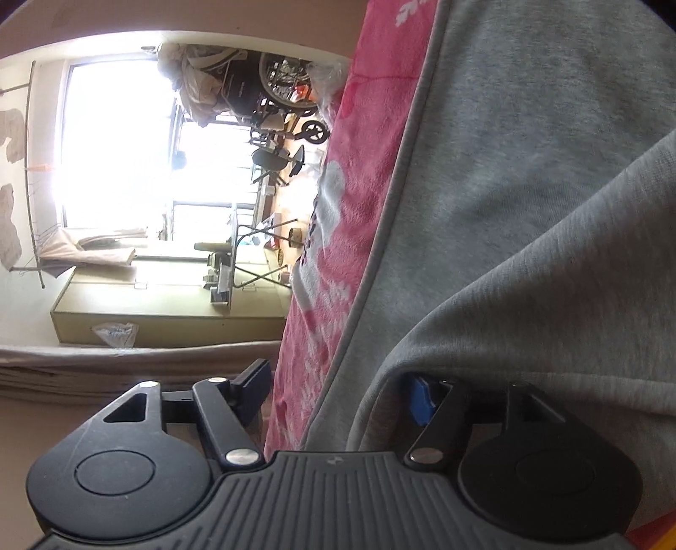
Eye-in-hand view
**If you stretched a string from point (101,200) straight to point (539,108), how long would it be? A rough figure will do.**
3.4 m

**How far from point (192,295) is point (411,60)? A rough figure will do.**
2.0 m

**Is point (192,295) out past 4 m from the camera? Write 1 for yes and 0 for no.**
0

